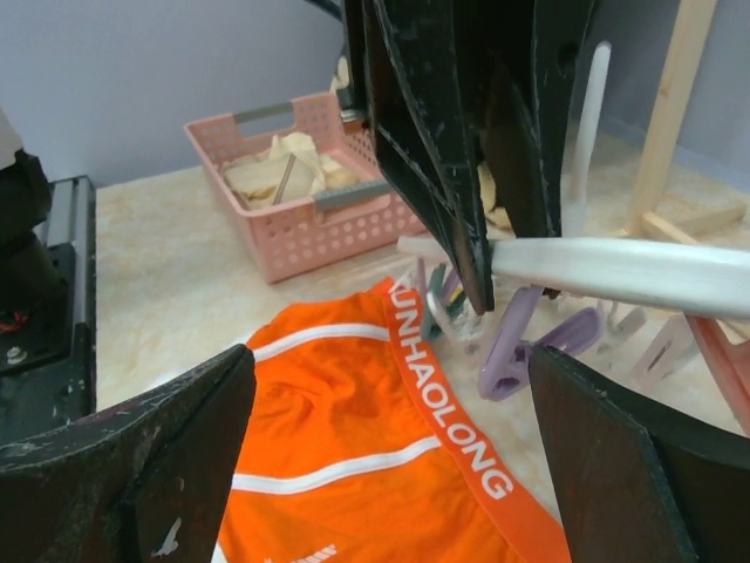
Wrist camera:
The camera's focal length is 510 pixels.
> Dragging a cursor across the photo from the right edge to the left edge, which would it pass first, the purple clothespin seen at column 503, row 378 or the underwear seen at column 376, row 481?
the purple clothespin
> After an up-down flip of the picture, where would the purple clothespin seen at column 503, row 378 sit relative to the underwear seen at column 376, row 481: left or right?
right
> Reading the photo row by row from the top, which of the purple clothespin seen at column 503, row 378 or the underwear seen at column 376, row 481 would you reach first?
the purple clothespin
